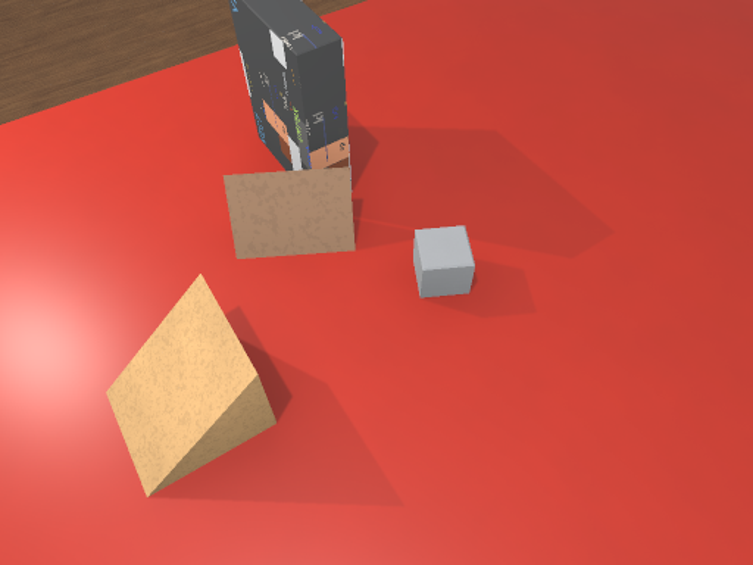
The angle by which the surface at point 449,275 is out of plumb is 1 deg.
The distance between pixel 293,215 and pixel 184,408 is 14.3 centimeters.
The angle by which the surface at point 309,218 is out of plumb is 31 deg.
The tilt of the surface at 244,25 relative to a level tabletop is 90 deg.
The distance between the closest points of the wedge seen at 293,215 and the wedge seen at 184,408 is 5.6 centimeters.
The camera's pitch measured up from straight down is 35 deg.
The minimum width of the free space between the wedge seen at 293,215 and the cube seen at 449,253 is 3.9 centimeters.
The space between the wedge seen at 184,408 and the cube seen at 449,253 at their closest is 11.4 centimeters.
